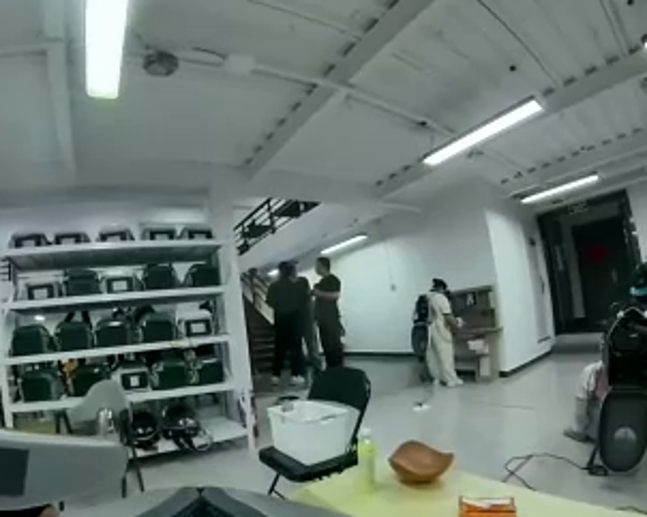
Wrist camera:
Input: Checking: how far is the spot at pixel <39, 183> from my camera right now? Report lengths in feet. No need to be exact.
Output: The camera is 8 feet from the spot at pixel <39, 183>.
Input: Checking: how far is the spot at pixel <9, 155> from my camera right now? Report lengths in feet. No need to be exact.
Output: The camera is 7 feet from the spot at pixel <9, 155>.
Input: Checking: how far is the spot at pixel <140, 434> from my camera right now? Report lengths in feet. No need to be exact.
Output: The camera is 6 feet from the spot at pixel <140, 434>.
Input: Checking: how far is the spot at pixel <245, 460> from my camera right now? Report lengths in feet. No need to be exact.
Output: The camera is 7 feet from the spot at pixel <245, 460>.
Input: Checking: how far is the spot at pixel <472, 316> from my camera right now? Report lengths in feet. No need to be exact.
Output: The camera is 16 feet from the spot at pixel <472, 316>.
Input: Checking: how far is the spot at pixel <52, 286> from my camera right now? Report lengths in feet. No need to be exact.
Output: The camera is 6 feet from the spot at pixel <52, 286>.
